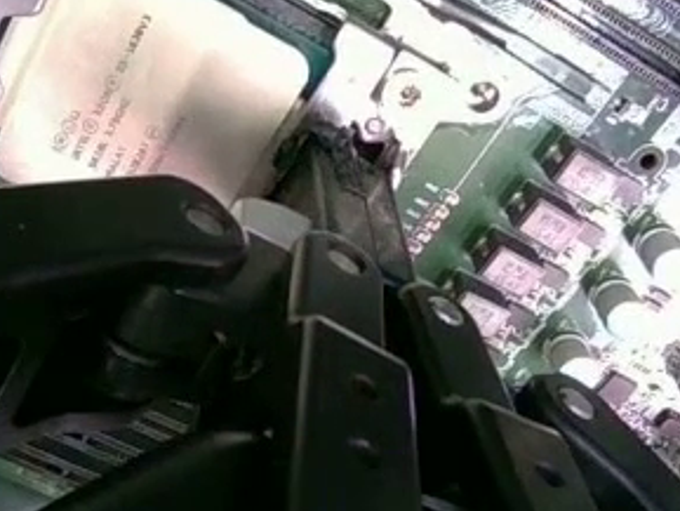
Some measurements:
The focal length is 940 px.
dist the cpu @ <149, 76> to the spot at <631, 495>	90 mm.
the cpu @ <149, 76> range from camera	143 mm.
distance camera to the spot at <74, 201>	101 mm.
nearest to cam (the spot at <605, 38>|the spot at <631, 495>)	The spot at <631, 495>.
